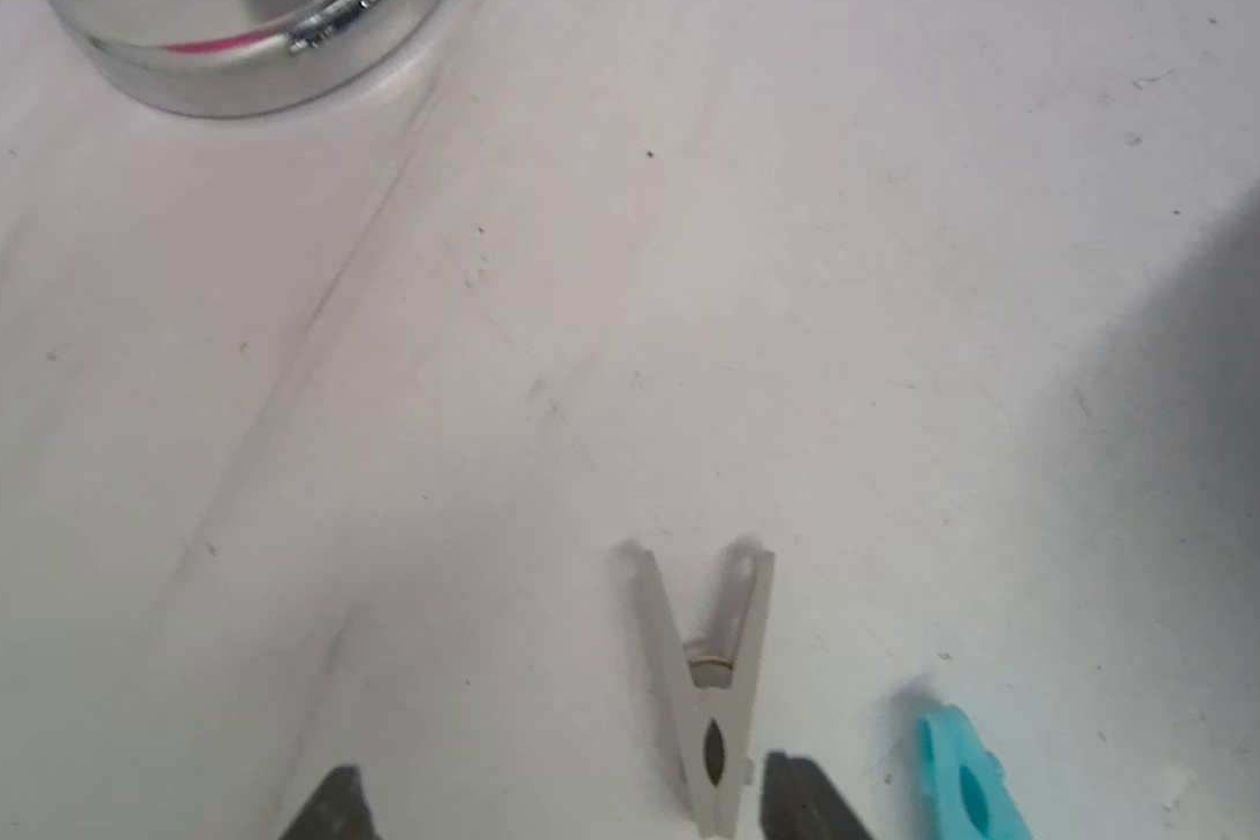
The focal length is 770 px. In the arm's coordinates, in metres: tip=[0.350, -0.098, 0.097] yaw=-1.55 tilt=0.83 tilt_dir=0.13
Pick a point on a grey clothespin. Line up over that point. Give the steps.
Grey clothespin: at (709, 688)
Going straight down, the gripper lands at: (589, 729)
Gap right in the image ≈ 0.027 m
Gap up in the image ≈ 0.007 m
Image right, in the arm's axes = (cos(yaw), sin(yaw)) = (cos(-1.55), sin(-1.55)) = (0.021, -1.000)
Image up, in the arm's axes = (-sin(yaw), cos(yaw)) = (1.000, 0.021)
Move = gap right * image right + gap up * image up = 0.027 * (0.021, -1.000) + 0.007 * (1.000, 0.021) = (0.008, -0.027) m
Goal = tip + move = (0.350, -0.098) + (0.008, -0.027) = (0.358, -0.125) m
Distance to move = sqrt(0.008^2 + (-0.027)^2) = 0.028 m
Lined up before the move (within 0.02 m)? 0.028 >= 0.02, so no
